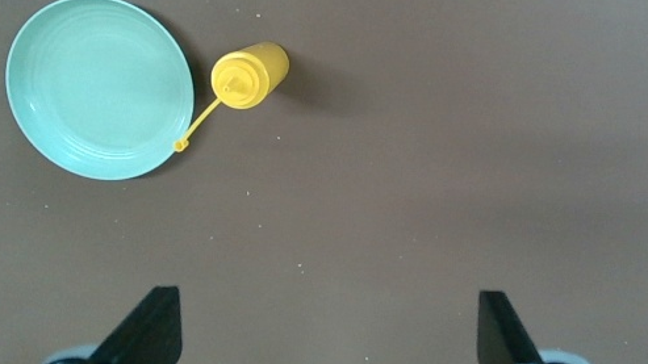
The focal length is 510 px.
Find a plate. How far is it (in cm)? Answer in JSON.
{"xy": [96, 74], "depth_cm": 55.2}
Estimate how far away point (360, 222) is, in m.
0.595
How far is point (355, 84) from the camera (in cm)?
56.0
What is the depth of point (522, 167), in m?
0.581
